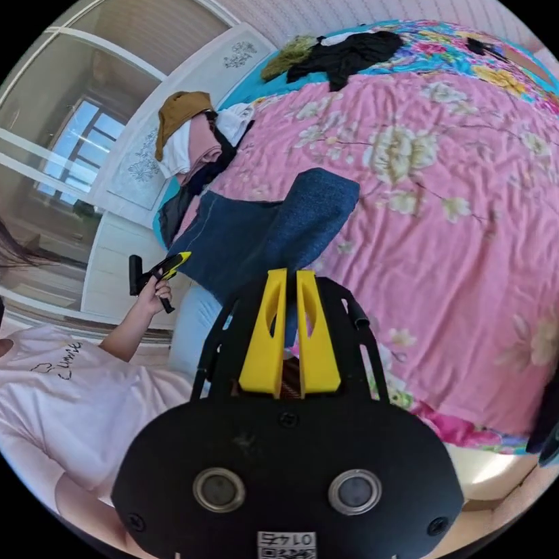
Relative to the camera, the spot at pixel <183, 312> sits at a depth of 0.589 m.
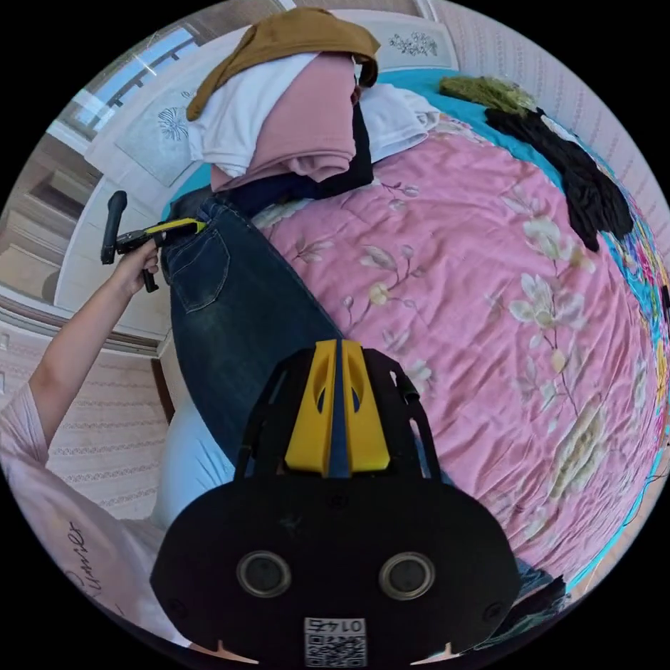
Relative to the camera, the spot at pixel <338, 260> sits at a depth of 0.287 m.
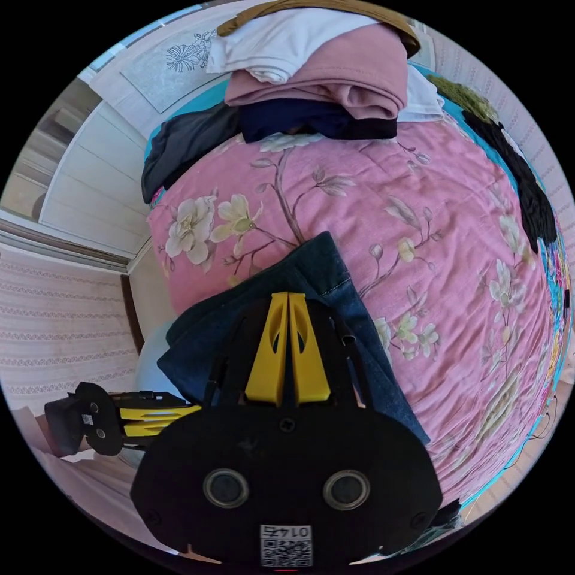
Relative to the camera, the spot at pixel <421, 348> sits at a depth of 0.165 m.
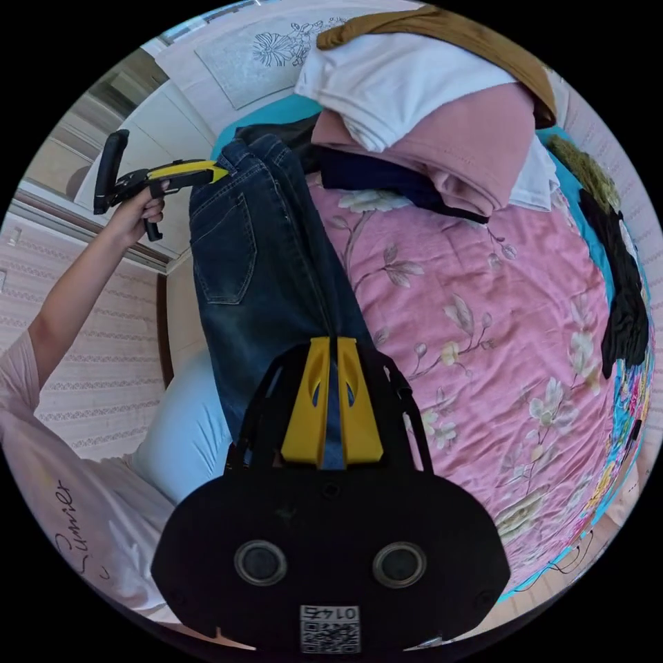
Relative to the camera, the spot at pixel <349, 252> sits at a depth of 0.268 m.
